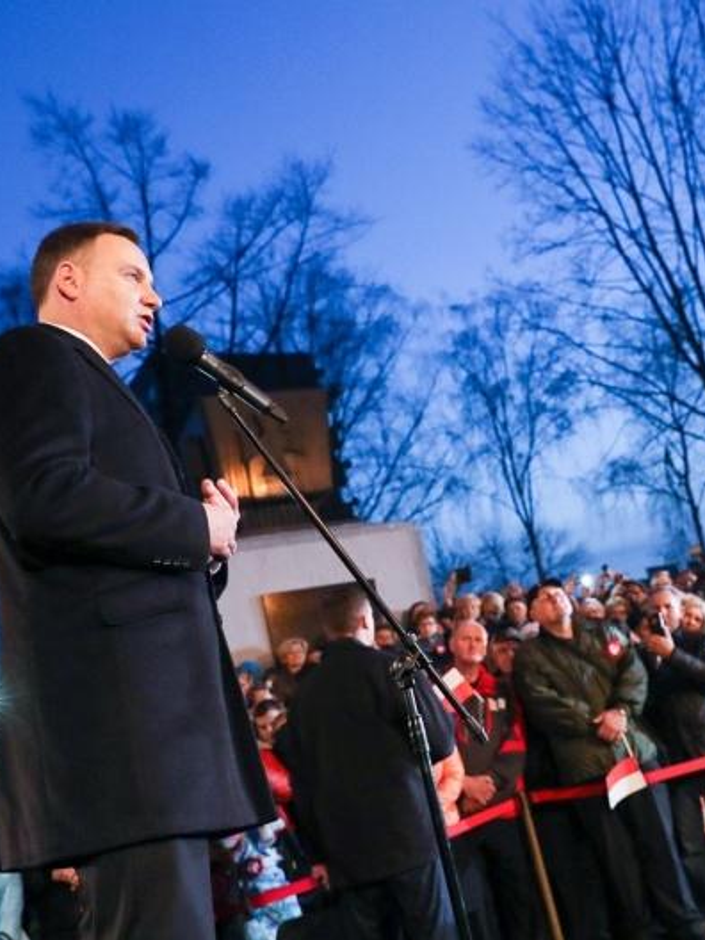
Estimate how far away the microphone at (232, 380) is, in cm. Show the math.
Edge pixels: (162, 339), (286, 415)
Real size across the view: about 40.8 cm
Apparent size = sqrt((286 - 162)^2 + (415 - 339)^2) = 145 px
Focal length: about 1180 px
Distance = focal length * real size / apparent size = 1180 * 40.8 / 145 = 332.0 cm
